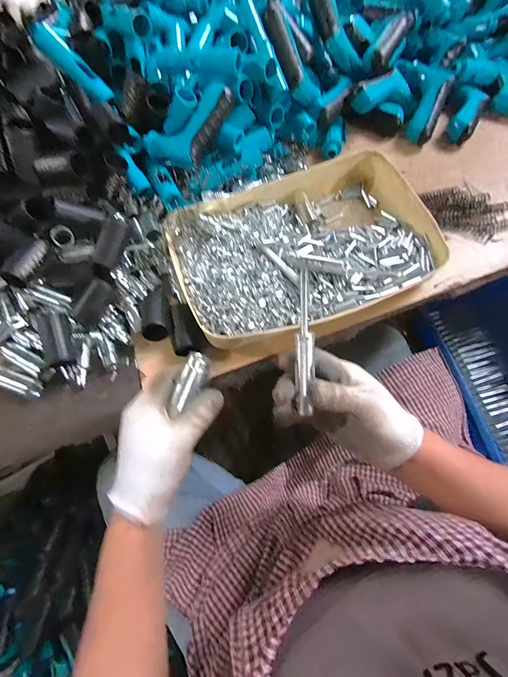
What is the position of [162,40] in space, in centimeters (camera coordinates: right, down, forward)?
(-14.1, -46.0, 49.0)

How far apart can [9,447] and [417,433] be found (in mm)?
466

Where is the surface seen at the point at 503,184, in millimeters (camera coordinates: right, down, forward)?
(386, -238, 492)

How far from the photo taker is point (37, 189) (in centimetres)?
42.4

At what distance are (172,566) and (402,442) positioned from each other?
0.34 m

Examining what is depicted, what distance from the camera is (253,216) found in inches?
18.64

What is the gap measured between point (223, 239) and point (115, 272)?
15.4 cm

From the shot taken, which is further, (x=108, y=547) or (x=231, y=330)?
(x=231, y=330)

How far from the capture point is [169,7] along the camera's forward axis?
1.635ft

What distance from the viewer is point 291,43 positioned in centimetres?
46.8

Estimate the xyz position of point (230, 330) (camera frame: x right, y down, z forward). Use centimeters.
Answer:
(-2.7, -0.9, 36.9)

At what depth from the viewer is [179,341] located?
0.39 meters

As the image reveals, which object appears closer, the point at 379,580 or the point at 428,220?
the point at 379,580

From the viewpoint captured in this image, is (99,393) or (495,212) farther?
(495,212)

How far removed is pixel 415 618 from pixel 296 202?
1.576ft

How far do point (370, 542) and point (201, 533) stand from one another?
24.9cm

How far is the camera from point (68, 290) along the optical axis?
1.428 ft

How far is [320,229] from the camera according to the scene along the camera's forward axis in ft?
1.54

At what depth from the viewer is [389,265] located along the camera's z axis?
409 millimetres

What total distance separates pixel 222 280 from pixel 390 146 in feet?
1.30

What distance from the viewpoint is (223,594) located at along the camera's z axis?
396 mm

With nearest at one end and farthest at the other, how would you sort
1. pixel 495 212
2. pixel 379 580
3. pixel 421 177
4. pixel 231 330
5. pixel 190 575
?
pixel 379 580 → pixel 231 330 → pixel 190 575 → pixel 495 212 → pixel 421 177

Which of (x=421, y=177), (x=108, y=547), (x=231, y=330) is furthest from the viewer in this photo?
(x=421, y=177)
